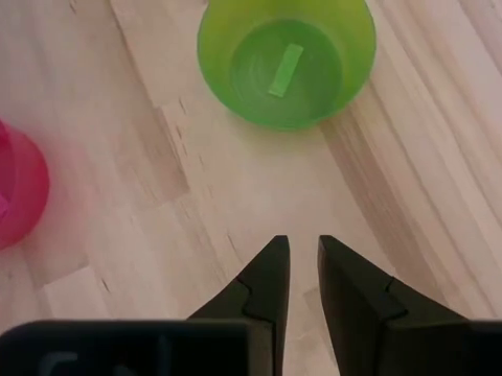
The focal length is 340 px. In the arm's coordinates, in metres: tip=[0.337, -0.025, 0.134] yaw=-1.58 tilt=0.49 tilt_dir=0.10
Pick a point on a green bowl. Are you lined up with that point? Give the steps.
Green bowl: at (286, 50)
Where the gripper would land: (300, 240)
Offset right in the image ≈ -0.011 m
Offset up in the image ≈ 0.152 m
Image right, in the arm's axes = (cos(yaw), sin(yaw)) = (cos(-1.58), sin(-1.58)) = (-0.009, -1.000)
Image up, in the arm's axes = (-sin(yaw), cos(yaw)) = (1.000, -0.009)
Move = offset right · image right + offset up · image up = -0.011 · (-0.009, -1.000) + 0.152 · (1.000, -0.009) = (0.152, 0.010) m
New position = tip + move = (0.337, -0.025) + (0.152, 0.010) = (0.489, -0.015) m
Length of the move = √(0.152² + 0.010²) = 0.152 m
Lined up (within 0.02 m)? 0.152 ≥ 0.02, so no
